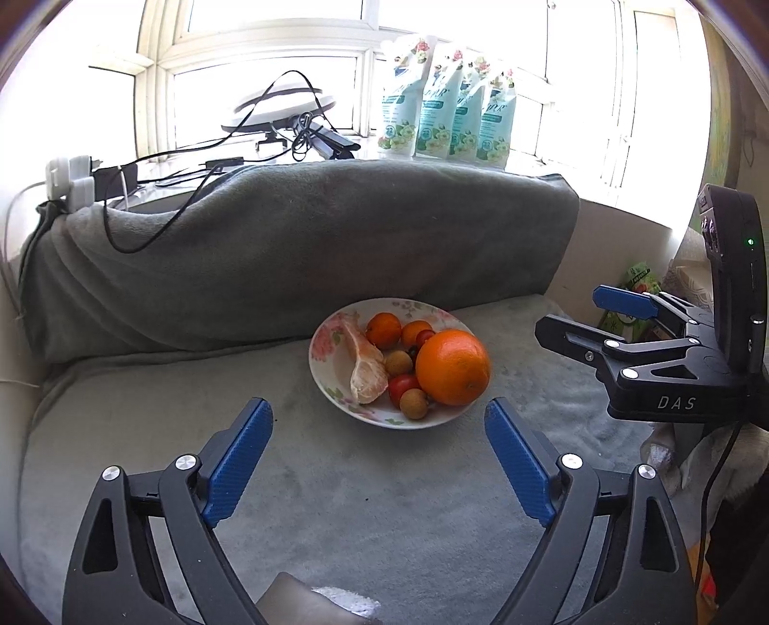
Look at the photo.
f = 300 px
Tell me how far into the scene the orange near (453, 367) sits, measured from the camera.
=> 21.8 centimeters
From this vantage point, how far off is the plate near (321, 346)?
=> 29.6 centimeters
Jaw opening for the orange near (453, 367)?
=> 6.1 centimeters
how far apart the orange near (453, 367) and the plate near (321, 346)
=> 13.9 centimeters
